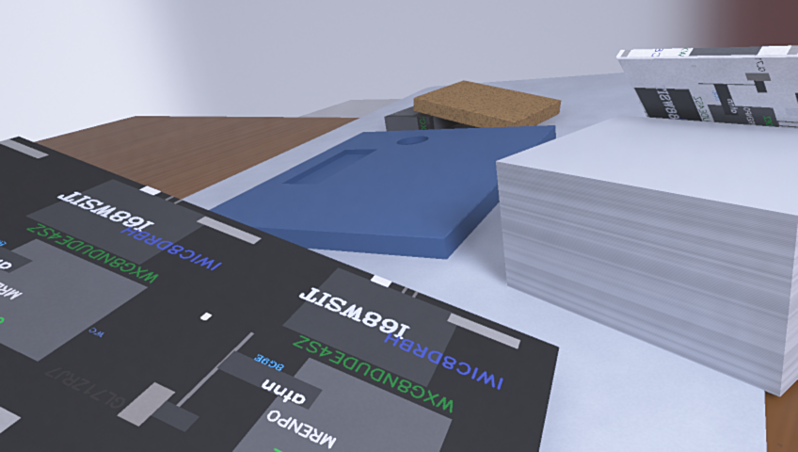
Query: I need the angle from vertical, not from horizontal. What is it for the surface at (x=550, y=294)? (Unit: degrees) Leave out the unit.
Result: 0
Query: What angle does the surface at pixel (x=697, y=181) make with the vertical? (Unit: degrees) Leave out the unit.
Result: 90
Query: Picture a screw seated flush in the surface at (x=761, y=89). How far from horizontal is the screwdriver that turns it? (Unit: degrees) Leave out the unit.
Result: 36
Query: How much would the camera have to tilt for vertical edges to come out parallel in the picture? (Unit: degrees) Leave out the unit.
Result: 21
